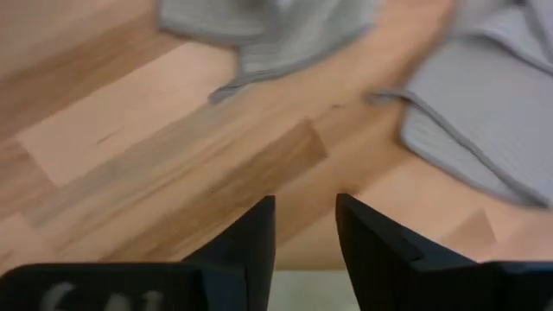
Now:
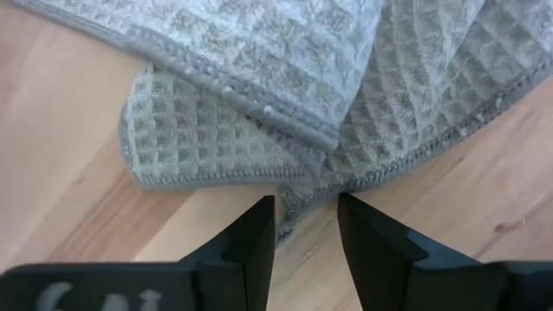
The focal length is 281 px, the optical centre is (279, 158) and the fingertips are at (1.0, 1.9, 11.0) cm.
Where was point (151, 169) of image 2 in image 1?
[175, 16]
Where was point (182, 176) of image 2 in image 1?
[190, 27]
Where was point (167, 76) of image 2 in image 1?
out of view
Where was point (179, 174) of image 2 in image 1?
[189, 26]
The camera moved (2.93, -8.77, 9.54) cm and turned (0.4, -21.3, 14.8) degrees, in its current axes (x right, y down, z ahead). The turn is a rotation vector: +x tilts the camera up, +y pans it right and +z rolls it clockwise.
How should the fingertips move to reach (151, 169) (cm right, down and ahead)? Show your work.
Same point in image 1: (175, 16)
Lens distortion: small
Without the rotation = (175, 16) rotated by (-0.4, 21.3, -14.8) degrees = (254, 46)
Parallax in y = 46 - 169 = -123 px
Pixels from centre = 46 - 158 = -112 px
Depth = (focal length * move down - pixels from centre * move ahead) / parallax = (281 * (-8.77) - (-112) * 9.54) / (-123) = (-2464.37 - (-1068.48)) / (-123) = -1395.89 / (-123) = 11.3 cm
Right of the camera = (x - centre x) * depth / focal length = (151 - 279) * 11.3 / 281 = -5.1 cm
Down from the camera = (y - centre y) * depth / focal length = (169 - 158) * 11.3 / 281 = 0.4 cm
Offset = (right, down, depth) - fingertips = (-5.1, 0.4, 11.3) - (1.0, 1.9, 11.0) = (-6.1, -1.5, 0.3) cm
Between the fingers? no
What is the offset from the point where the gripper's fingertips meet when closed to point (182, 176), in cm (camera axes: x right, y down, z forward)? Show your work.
Same point in image 1: (190, 27)
Lens distortion: small
Without the rotation = (190, 27) rotated by (-0.4, 21.3, -14.8) degrees = (268, 50)
Parallax in y = 50 - 176 = -126 px
Pixels from centre = 50 - 158 = -108 px
Depth = (focal length * move down - pixels from centre * move ahead) / parallax = (281 * (-8.77) - (-108) * 9.54) / (-126) = (-2464.37 - (-1030.32)) / (-126) = -1434.05 / (-126) = 11.4 cm
Right of the camera = (x - centre x) * depth / focal length = (182 - 279) * 11.4 / 281 = -3.9 cm
Down from the camera = (y - centre y) * depth / focal length = (176 - 158) * 11.4 / 281 = 0.7 cm
Offset = (right, down, depth) - fingertips = (-3.9, 0.7, 11.4) - (1.0, 1.9, 11.0) = (-4.9, -1.2, 0.4) cm
Between the fingers? maybe
